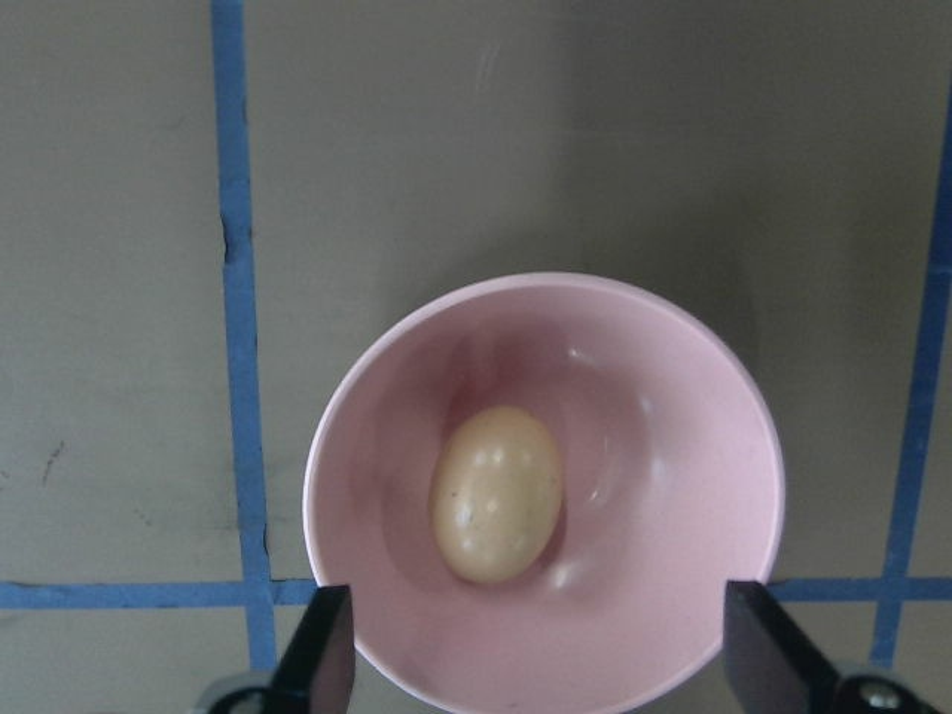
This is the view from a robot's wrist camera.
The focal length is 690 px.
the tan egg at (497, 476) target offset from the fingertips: left by 0 inches, up by 1 inch, forward by 2 inches
